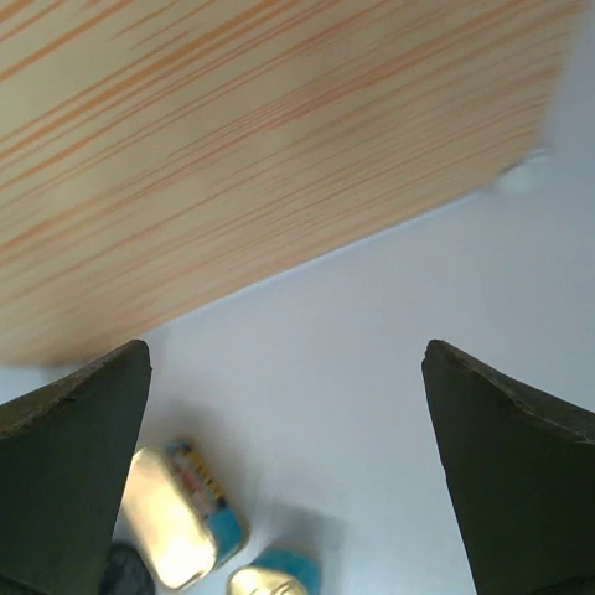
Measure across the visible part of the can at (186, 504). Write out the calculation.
Real size ≈ 6.3 cm
Endpoints: (137, 535), (217, 485)
Size in pixels = √((217 − 137)² + (535 − 485)²) = 94 px
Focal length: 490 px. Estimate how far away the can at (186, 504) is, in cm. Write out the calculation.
Depth = focal length × real size ÷ size in pixels = 490 × 6.3 ÷ 94 = 32.8 cm
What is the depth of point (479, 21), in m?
0.19
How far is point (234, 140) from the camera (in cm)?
20.6
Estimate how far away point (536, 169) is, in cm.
34.4
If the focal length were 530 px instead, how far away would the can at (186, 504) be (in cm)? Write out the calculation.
Depth = focal length × real size ÷ size in pixels = 530 × 6.3 ÷ 94 = 35.5 cm
